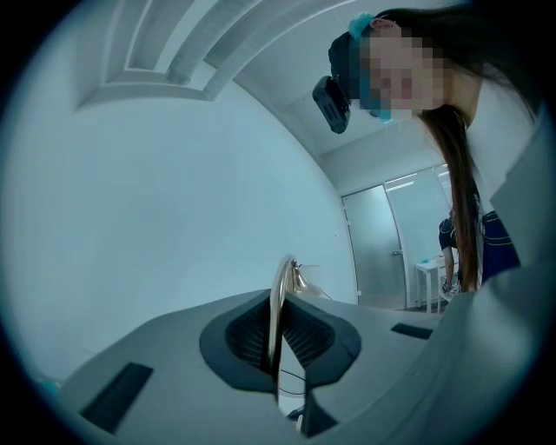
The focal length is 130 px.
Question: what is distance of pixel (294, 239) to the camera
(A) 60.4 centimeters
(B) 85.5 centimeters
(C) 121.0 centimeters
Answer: B

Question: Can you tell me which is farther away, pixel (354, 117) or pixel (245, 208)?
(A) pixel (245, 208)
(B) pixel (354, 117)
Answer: B

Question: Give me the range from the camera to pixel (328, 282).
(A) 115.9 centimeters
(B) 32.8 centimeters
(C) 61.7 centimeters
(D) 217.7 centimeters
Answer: A

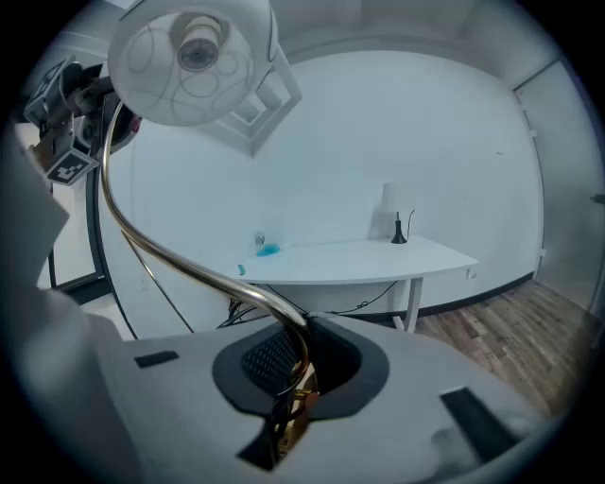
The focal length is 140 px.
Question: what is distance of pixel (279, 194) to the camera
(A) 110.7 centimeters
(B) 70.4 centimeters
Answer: A

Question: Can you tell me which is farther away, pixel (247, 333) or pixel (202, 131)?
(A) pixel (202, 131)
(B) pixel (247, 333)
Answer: A

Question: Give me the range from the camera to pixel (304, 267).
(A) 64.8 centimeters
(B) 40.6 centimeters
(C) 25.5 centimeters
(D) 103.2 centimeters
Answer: A

